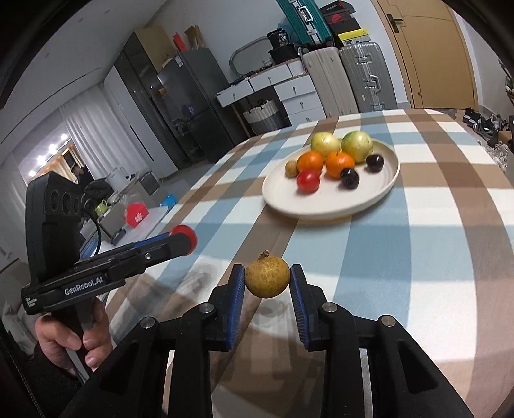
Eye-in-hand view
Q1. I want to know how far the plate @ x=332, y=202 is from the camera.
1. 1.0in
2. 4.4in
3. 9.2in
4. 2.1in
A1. 3. 9.2in

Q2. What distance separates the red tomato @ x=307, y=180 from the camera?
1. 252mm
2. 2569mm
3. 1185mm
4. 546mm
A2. 1. 252mm

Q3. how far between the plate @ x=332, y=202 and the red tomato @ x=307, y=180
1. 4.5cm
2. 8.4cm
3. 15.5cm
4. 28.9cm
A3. 1. 4.5cm

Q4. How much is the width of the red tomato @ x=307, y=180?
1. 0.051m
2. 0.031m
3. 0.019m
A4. 2. 0.031m

